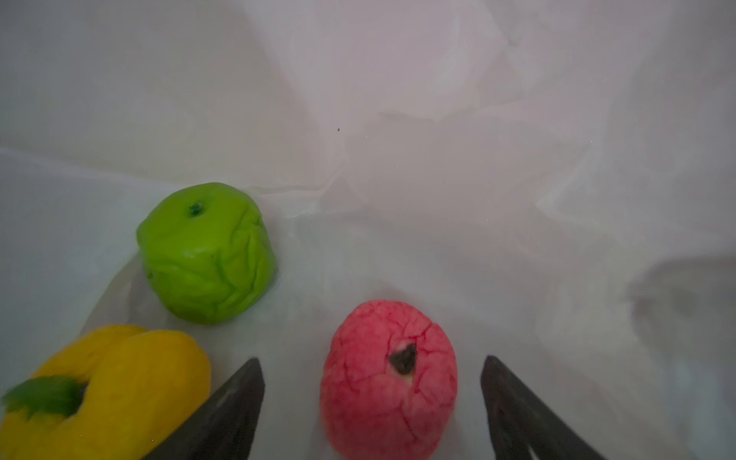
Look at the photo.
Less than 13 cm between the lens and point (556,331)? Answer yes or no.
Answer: no
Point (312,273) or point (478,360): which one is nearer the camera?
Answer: point (478,360)
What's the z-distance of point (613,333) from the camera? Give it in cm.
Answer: 17 cm
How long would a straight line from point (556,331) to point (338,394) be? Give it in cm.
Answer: 16 cm
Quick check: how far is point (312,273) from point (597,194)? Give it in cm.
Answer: 29 cm
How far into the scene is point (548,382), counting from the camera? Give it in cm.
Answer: 16 cm
